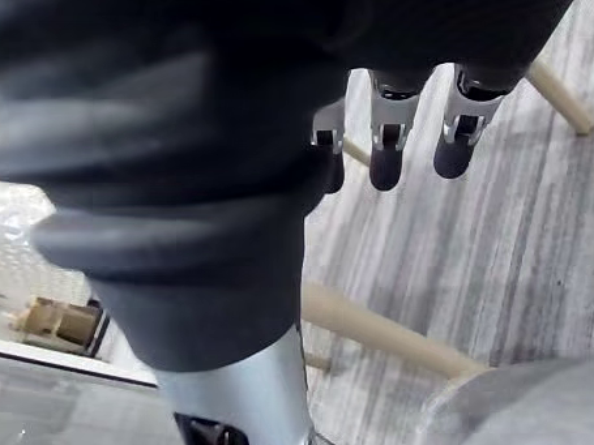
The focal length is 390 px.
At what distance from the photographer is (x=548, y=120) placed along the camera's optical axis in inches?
19.92

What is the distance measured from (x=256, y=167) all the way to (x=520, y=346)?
458mm

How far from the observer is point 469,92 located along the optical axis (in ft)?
0.431

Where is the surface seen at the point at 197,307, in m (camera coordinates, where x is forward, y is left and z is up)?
(0.060, 0.015, -0.013)

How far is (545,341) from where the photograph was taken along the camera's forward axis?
387 mm

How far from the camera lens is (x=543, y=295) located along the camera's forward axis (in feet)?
1.347

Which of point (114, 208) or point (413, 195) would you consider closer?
point (114, 208)

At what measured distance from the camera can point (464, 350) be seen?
462 millimetres

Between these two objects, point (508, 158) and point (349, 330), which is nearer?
point (349, 330)

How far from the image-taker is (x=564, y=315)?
38.4 cm

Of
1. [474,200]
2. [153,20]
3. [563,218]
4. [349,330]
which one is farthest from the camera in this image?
[474,200]

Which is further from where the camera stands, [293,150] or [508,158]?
[508,158]

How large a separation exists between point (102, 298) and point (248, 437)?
1.35 inches

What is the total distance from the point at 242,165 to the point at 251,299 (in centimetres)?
2.2

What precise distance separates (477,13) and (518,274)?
0.456 m

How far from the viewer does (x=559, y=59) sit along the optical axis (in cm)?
53.4

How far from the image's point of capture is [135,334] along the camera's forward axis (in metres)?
0.064

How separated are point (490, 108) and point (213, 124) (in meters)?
0.126

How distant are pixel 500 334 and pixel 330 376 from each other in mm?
353

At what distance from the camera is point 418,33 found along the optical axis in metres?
0.071

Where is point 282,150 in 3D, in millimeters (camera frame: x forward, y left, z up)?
(55, 2, 10)

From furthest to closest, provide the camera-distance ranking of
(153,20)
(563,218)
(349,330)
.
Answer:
1. (563,218)
2. (349,330)
3. (153,20)

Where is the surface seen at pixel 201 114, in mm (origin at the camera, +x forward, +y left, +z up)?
(46, 10, 12)
